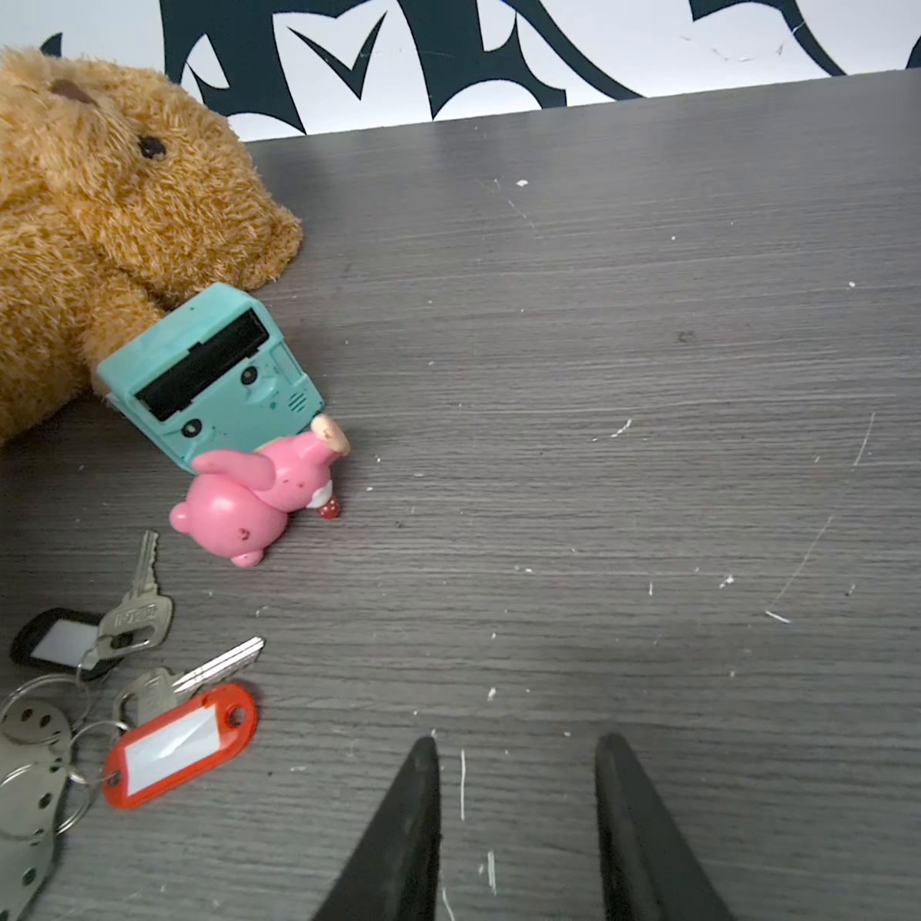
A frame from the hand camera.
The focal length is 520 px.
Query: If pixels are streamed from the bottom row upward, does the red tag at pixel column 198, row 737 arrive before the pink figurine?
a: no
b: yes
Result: b
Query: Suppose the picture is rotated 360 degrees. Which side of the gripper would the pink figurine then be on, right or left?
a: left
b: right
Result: a
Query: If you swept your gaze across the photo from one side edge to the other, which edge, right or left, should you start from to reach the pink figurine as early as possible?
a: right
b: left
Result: b
